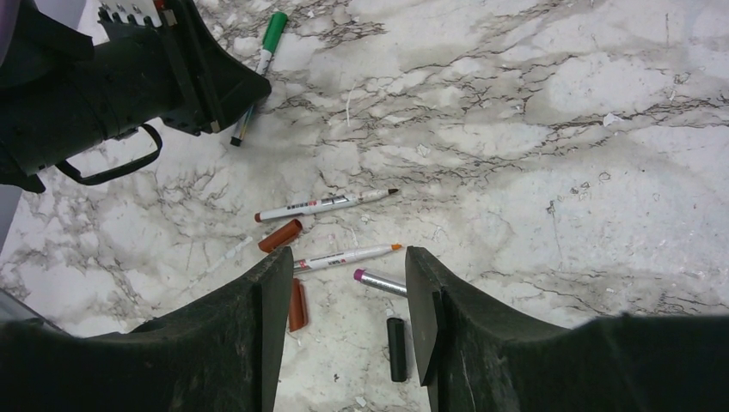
Input: Please compute the straight-line distance between point (x=585, y=251) and point (x=252, y=279). (in centimeters) Leave out the unit.
Output: 20.4
Input: At what distance from the camera does point (x=252, y=279) appear (centimeters)? Leave out the unit.
Output: 10.5
Input: Please estimate how far point (x=162, y=78) lies from point (x=611, y=232). (in centimeters) Leave out the unit.
Output: 31.2
Input: What is the depth value of point (x=585, y=251) (centimeters)? Leave out the unit.
Output: 22.5
Input: Is point (x=158, y=22) in excess of 32 cm from the lens?
Output: No.
Input: How far away from the viewer does point (x=416, y=227) sit (centimeters)? Leave out the unit.
Output: 27.5
